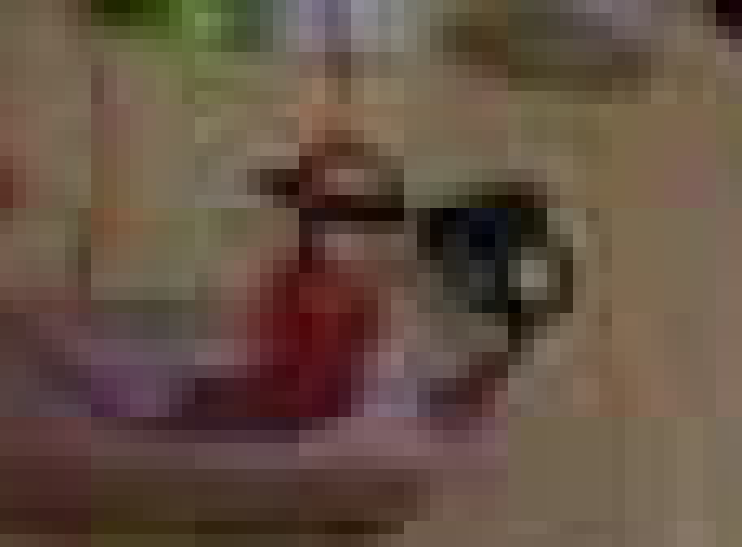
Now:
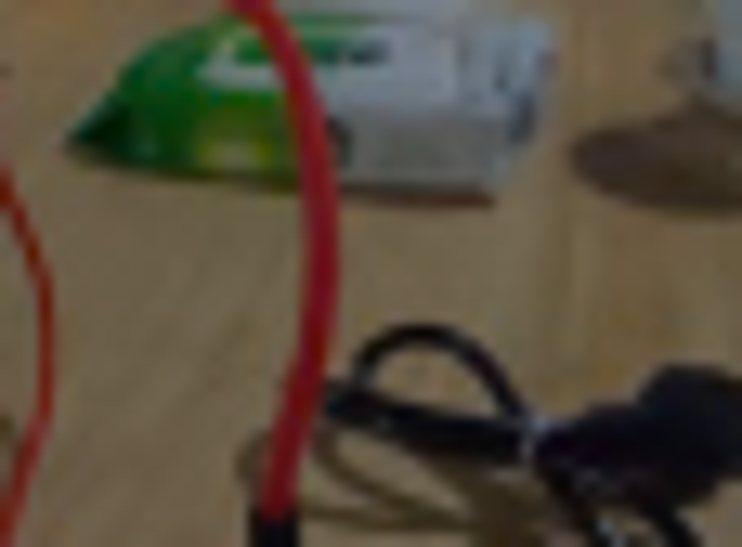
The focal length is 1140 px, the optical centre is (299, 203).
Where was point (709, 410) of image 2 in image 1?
[521, 208]
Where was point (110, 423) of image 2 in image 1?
[139, 199]
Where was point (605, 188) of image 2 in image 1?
[461, 62]
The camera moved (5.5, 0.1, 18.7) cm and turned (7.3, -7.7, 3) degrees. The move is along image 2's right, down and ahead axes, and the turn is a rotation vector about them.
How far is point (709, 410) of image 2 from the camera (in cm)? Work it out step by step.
Same point in image 1: (521, 208)
Lens distortion: too large to triangulate
Estimated depth ≈ 29.3 cm
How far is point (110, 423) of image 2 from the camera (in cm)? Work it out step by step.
Same point in image 1: (139, 199)
Lens distortion: small
Corrected for the turn = (139, 199) rotated by (-7.3, 7.7, -3) degrees = (297, 349)
Disparity in x = 297 - 110 = 187 px
Pixels from centre = 297 - 299 = -2 px
Depth = (focal length · move right - pixels from centre · move ahead) / disparity = (1140 · 5.5 - (-2) · 18.7) / 187 = (6270 - (-37.4)) / 187 = 6307.4 / 187 = 33.7 cm
